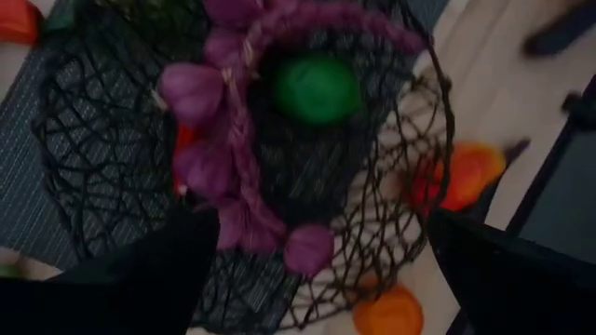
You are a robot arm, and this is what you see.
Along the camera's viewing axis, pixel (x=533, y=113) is 37.9 centimeters out.
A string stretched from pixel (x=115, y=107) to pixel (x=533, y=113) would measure 47.6 centimeters.
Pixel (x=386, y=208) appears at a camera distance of 29.4 centimeters.
